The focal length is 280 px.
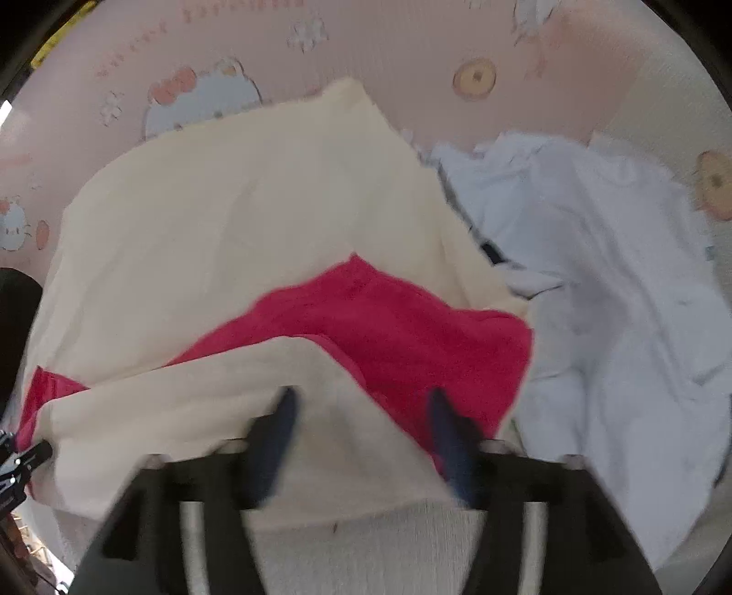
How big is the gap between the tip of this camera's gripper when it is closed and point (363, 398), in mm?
16

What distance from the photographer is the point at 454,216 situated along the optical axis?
0.724 feet

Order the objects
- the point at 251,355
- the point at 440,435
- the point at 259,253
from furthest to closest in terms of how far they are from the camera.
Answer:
the point at 259,253
the point at 251,355
the point at 440,435

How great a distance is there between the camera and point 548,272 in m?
0.182

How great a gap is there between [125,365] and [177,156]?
287 mm

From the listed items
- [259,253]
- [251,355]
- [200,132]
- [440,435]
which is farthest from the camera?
[200,132]

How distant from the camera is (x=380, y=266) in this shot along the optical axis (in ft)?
0.647

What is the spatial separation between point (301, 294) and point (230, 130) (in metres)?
0.296

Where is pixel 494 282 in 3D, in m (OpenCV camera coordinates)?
(0.095, -0.023, 0.191)

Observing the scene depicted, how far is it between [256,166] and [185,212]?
8.9 cm

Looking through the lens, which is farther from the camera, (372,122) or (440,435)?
(372,122)

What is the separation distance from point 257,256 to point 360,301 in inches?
3.76

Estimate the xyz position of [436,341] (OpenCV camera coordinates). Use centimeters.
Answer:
(4.1, 1.6, 15.7)

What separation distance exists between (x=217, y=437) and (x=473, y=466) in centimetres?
13.2

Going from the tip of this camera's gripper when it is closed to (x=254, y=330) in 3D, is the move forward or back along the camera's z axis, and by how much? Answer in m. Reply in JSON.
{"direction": "forward", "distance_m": 0.033}

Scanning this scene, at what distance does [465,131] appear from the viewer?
0.868 ft

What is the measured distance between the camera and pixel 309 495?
127 mm

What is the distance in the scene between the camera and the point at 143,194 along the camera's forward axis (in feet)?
0.836

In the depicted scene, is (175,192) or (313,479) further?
(175,192)

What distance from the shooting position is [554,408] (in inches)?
5.98

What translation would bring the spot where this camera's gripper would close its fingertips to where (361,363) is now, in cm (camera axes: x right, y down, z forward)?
(-0.3, -0.9, 2.6)

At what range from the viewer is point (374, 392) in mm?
146

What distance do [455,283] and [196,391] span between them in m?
0.181

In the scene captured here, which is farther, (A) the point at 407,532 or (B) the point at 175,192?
(B) the point at 175,192

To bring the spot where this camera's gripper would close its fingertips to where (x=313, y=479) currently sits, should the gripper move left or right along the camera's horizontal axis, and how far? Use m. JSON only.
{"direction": "left", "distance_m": 0.028}

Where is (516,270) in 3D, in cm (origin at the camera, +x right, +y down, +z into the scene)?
(11.8, -3.3, 19.5)

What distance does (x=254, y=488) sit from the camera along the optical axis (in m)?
0.065
